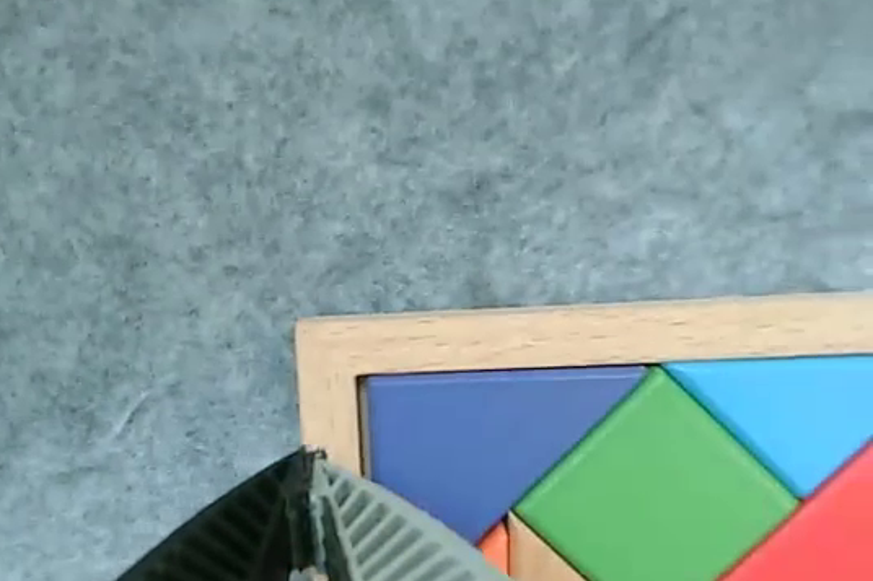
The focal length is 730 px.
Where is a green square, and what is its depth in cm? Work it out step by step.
Pixel: (657, 503)
Endpoints: (586, 575), (727, 433)
Span in pixels = √((727 − 586)² + (575 − 433)²) = 200 px
Real span ≈ 3.5 cm
Depth = focal length × real span / span in pixels = 730 × 3.5 / 200 = 12.8 cm
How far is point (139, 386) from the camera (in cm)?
14.3
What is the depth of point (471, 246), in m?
0.134
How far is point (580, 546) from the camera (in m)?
0.133
